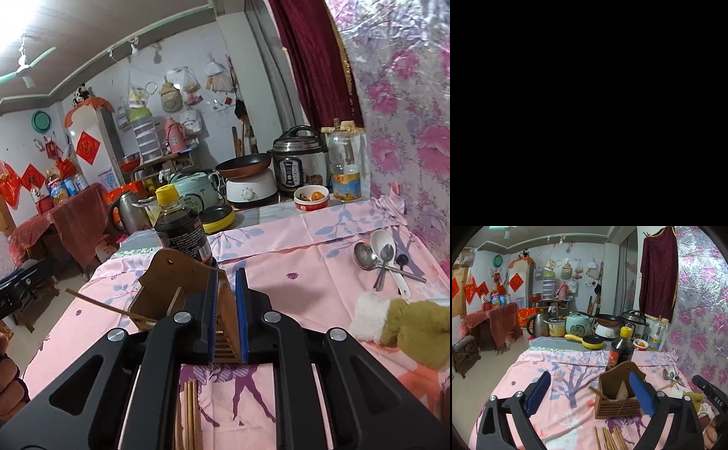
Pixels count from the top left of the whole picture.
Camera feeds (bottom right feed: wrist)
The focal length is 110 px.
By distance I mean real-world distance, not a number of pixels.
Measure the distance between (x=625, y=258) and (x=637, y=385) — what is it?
2.55 metres

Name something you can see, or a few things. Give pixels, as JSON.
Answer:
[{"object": "loose chopsticks", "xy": [610, 440]}]

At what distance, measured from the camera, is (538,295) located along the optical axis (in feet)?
5.62

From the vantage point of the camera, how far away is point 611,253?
1.64 meters

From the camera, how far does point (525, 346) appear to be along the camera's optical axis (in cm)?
165.4

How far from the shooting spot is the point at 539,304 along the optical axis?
1.92 meters

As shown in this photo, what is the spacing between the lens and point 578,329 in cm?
84.3

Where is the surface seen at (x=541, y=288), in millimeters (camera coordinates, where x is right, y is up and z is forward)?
(-1143, 1292, 2036)

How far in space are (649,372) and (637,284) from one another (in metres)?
1.10

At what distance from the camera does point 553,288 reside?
1818mm

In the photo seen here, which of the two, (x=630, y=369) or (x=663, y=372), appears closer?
(x=630, y=369)

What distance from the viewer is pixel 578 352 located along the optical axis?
62.5cm

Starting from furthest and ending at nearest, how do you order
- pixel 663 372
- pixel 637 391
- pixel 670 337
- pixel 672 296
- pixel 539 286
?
pixel 539 286 → pixel 670 337 → pixel 672 296 → pixel 663 372 → pixel 637 391

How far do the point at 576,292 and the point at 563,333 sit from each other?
1.67m

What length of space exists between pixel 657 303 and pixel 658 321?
0.21m

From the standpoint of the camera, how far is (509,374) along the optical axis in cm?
39.5

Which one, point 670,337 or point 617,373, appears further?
point 670,337

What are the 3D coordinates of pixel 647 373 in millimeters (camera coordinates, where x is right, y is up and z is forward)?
(308, -164, 496)
